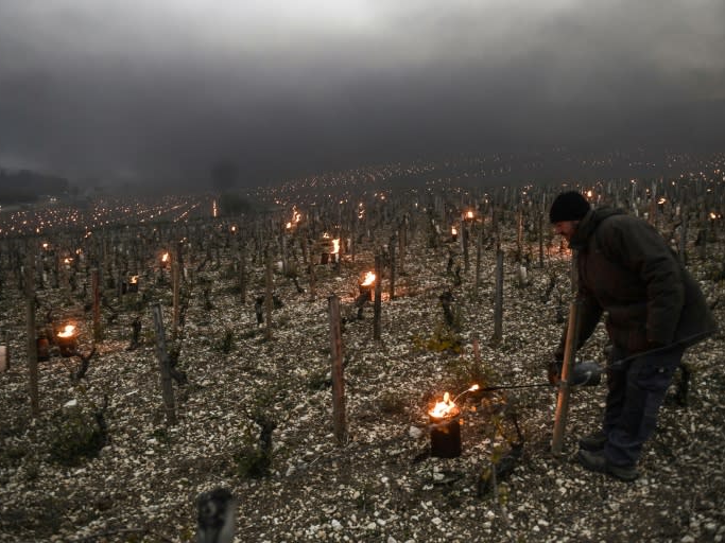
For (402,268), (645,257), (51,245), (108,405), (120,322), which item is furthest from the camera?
(51,245)

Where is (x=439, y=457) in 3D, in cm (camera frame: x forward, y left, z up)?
(663, -111, -266)

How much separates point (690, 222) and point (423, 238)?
1987cm

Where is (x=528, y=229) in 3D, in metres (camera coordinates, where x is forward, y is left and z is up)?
(32.34, -11.51, 2.91)

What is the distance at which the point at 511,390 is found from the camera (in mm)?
8568

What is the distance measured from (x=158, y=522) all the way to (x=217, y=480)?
1015 mm

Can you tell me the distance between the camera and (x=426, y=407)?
28.0 feet

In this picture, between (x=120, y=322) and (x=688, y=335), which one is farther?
(x=120, y=322)

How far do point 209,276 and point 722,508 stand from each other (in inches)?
1001

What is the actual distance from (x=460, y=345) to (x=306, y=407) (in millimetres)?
4540

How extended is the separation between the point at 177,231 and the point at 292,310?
40710 mm

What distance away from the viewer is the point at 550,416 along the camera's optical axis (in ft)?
24.5

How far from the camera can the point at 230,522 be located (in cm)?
270

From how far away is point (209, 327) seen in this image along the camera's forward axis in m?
16.3

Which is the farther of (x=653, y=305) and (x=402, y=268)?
(x=402, y=268)

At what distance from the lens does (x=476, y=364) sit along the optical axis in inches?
325

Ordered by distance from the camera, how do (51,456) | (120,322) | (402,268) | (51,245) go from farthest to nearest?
(51,245) → (402,268) → (120,322) → (51,456)

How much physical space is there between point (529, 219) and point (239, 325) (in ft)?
92.8

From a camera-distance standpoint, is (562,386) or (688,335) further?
(562,386)

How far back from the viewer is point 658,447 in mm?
5973

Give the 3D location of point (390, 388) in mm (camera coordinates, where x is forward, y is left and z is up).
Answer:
(9639, -573, -2439)

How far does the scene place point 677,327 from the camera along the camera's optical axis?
4.66 metres

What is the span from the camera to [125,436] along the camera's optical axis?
8564mm
